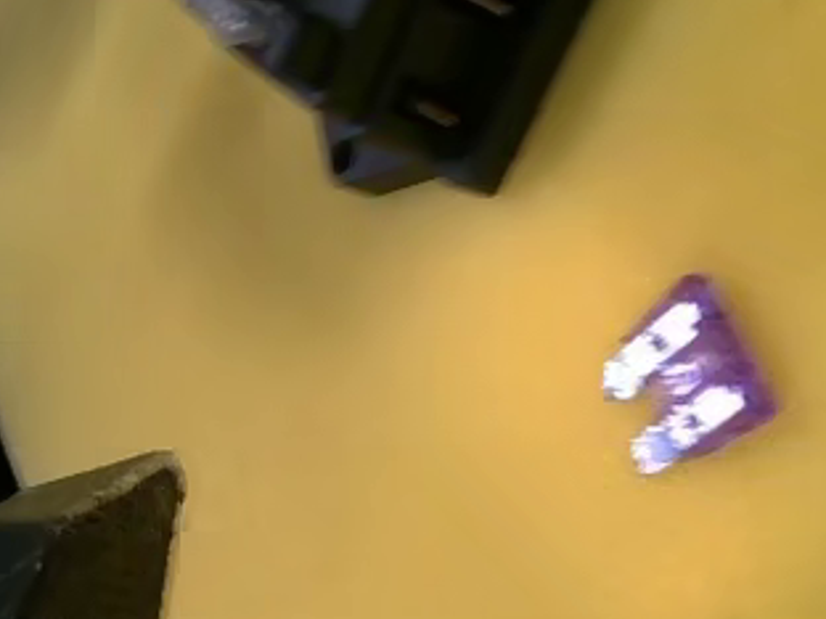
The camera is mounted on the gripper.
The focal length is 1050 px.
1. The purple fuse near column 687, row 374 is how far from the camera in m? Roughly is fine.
0.12 meters.
